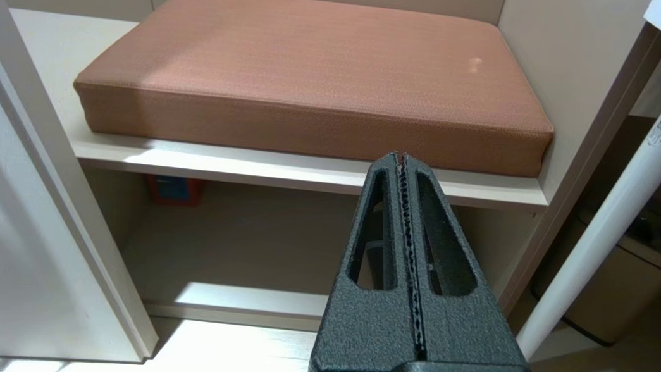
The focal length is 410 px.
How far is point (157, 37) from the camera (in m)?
0.653
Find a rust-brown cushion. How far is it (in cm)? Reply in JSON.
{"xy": [314, 68], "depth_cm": 62.5}
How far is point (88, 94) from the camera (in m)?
0.565
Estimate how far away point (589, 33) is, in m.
0.513
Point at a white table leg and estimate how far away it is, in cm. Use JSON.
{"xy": [635, 193], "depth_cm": 46.6}
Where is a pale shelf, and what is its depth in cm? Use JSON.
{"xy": [269, 172], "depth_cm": 58.1}
